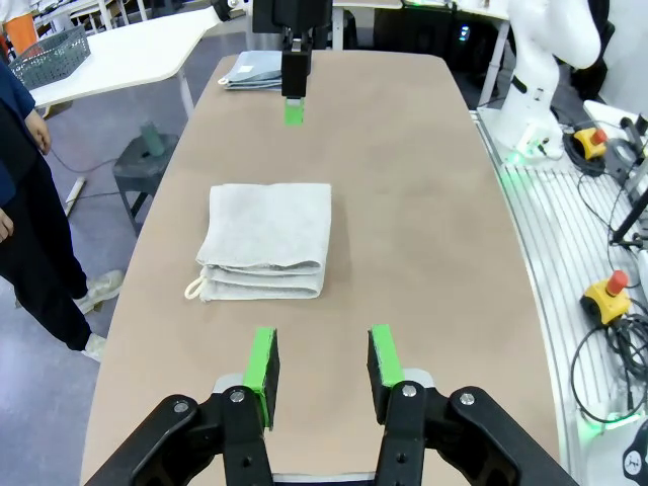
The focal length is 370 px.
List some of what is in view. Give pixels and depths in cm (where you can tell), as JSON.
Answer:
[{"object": "folded cream-white towel", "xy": [265, 242], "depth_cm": 52.1}, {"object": "dark grey mesh basket", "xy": [46, 56]}, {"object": "blue-grey towel", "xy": [251, 71], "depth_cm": 78.9}]

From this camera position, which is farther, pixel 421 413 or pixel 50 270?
pixel 50 270

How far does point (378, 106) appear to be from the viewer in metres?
0.72

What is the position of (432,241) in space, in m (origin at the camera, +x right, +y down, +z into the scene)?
(0.160, -0.011, 0.522)

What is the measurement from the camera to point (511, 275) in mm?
486

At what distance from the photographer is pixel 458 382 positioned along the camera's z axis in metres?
0.40

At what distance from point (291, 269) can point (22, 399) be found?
5.263 ft

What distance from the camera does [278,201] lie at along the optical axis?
21.80 inches

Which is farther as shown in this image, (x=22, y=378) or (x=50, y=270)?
(x=22, y=378)

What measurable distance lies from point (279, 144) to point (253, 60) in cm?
34.3

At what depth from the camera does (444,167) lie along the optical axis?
611 millimetres

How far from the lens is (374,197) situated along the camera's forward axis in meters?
0.57

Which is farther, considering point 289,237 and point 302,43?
point 289,237

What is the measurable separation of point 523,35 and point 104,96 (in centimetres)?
299.7

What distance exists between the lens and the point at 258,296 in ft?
1.57

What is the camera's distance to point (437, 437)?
9.8cm

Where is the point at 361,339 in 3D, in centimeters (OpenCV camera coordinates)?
(4.7, 11.1, 44.1)

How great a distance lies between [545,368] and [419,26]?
1.90 meters
